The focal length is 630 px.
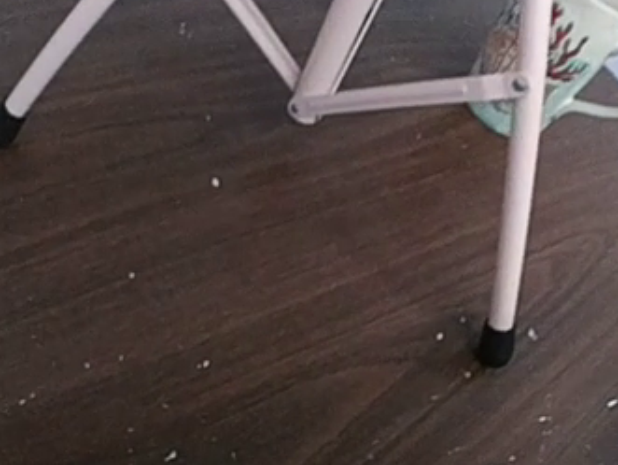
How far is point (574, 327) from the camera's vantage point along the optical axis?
0.373 m

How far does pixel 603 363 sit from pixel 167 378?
26.9 centimetres

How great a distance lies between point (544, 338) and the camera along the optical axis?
0.359 metres

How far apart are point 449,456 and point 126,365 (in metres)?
0.162

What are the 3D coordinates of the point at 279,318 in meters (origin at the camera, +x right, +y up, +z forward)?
(-0.015, -0.043, 0.310)

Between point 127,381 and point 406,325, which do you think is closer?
point 127,381

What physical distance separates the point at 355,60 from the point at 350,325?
23.7cm

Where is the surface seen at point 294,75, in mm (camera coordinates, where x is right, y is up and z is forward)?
(-9, 91, 359)

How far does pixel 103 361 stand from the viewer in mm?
268

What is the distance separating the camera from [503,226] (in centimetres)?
29.0

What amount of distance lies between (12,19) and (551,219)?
40.8 cm

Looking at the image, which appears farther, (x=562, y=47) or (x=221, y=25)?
(x=221, y=25)

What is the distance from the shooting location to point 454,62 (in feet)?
1.714

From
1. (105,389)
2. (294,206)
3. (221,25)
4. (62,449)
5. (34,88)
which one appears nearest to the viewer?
(62,449)

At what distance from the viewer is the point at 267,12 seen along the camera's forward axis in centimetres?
48.0

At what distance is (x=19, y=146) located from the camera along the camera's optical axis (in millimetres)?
327

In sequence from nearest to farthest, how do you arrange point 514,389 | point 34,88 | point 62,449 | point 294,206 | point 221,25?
point 62,449
point 34,88
point 514,389
point 294,206
point 221,25

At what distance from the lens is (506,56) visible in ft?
1.430

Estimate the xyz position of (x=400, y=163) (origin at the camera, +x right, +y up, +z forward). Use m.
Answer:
(0.060, 0.046, 0.413)

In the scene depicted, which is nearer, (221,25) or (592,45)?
(592,45)

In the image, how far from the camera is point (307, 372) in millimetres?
296

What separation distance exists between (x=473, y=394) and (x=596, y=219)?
8.49 inches

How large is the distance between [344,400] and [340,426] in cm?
1.4
